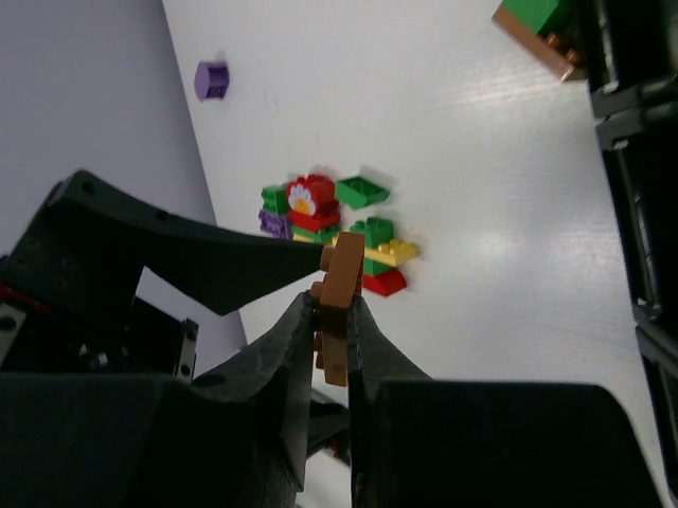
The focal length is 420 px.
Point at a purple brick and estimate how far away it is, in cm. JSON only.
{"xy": [273, 224], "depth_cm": 53.4}
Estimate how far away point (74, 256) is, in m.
0.172
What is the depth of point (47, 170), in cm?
65.9
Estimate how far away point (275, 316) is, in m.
0.711
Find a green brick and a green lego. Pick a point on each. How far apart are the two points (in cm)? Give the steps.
Green brick: pixel (377, 230), depth ≈ 41.0 cm
Green lego: pixel (354, 191), depth ≈ 40.6 cm
Difference across the image ≈ 4.4 cm
Depth difference = 41.0 − 40.6 = 0.4 cm
Straight-line distance = √(difference across the image² + depth difference²) = √(4.4² + 0.4²) = 4.4 cm
